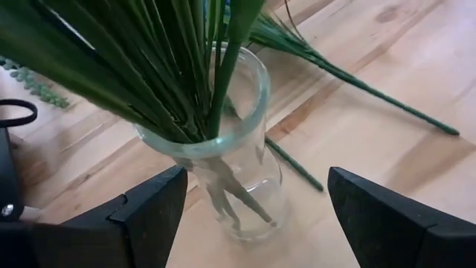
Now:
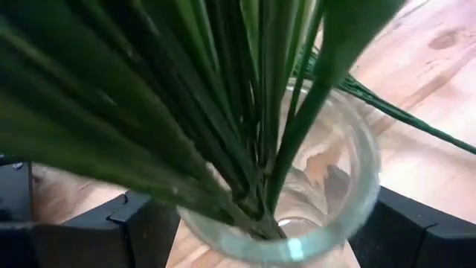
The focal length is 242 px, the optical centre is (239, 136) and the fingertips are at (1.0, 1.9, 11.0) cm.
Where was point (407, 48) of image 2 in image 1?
[358, 21]
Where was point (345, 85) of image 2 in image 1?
[302, 52]
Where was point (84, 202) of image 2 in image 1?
[66, 164]
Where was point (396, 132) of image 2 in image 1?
[343, 92]
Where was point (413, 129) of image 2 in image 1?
[355, 90]
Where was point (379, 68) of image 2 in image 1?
[333, 39]
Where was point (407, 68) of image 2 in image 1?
[356, 38]
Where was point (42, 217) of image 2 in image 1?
[25, 178]
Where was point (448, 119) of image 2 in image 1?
[384, 80]
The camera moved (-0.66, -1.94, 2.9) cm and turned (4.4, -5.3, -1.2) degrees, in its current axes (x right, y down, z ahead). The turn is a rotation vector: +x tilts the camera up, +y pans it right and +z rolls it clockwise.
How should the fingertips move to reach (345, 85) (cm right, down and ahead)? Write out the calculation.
In image 1: (302, 52)
Lens distortion: small
Corrected for the turn = (302, 52) rotated by (-4.4, 5.3, 1.2) degrees = (326, 72)
Shift in x = 326 - 345 = -19 px
Pixels from centre = 326 - 239 = 87 px
Depth = (focal length · move right - pixels from centre · move ahead) / shift = (242 · (-0.66) - 87 · 2.9) / (-19) = (-159.72 - 252.3) / (-19) = -412.02 / (-19) = 21.7 cm
Right of the camera = (x - centre x) · depth / focal length = (345 - 239) · 21.7 / 242 = 9.5 cm
Down from the camera = (y - centre y) · depth / focal length = (85 - 136) · 21.7 / 242 = -4.6 cm
From the fingertips = (right, down, depth) - fingertips = (9.5, -4.6, 21.7) - (1.0, 1.9, 11.0) = (8.5, -6.5, 10.7) cm
Is that point where the fingertips would close? no
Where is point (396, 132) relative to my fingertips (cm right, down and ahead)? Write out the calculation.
In image 1: (343, 92)
Lens distortion: small
Corrected for the turn = (343, 92) rotated by (-4.4, 5.3, 1.2) degrees = (370, 112)
Shift in x = 370 - 396 = -26 px
Pixels from centre = 370 - 239 = 131 px
Depth = (focal length · move right - pixels from centre · move ahead) / shift = (242 · (-0.66) - 131 · 2.9) / (-26) = (-159.72 - 379.9) / (-26) = -539.62 / (-26) = 20.8 cm
Right of the camera = (x - centre x) · depth / focal length = (396 - 239) · 20.8 / 242 = 13.5 cm
Down from the camera = (y - centre y) · depth / focal length = (132 - 136) · 20.8 / 242 = -0.3 cm
From the fingertips = (right, down, depth) - fingertips = (13.5, -0.3, 20.8) - (1.0, 1.9, 11.0) = (12.5, -2.2, 9.8) cm
Is that point where the fingertips would close? no
